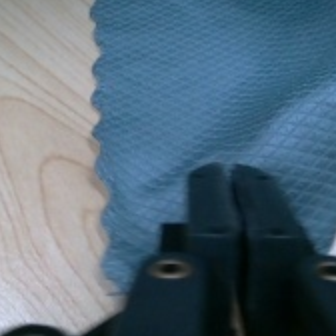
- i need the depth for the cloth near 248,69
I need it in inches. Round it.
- 5 inches
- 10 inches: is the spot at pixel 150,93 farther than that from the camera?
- nope
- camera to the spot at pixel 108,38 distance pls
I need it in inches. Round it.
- 6 inches
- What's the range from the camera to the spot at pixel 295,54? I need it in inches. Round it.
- 5 inches
